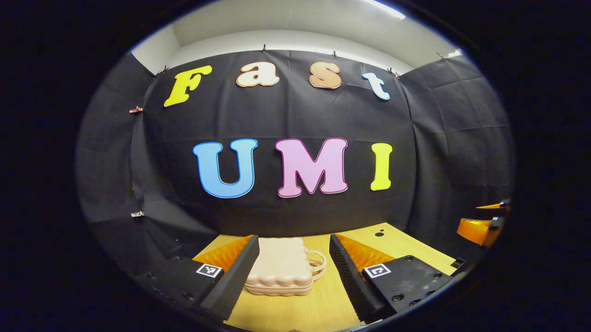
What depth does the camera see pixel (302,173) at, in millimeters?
745 mm

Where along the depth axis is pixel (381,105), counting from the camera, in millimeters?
818 mm

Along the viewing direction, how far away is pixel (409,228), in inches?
35.0 in

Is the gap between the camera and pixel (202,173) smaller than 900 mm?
Yes

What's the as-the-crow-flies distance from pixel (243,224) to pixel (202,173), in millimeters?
391 mm

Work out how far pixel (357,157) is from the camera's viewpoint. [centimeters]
79.1 cm

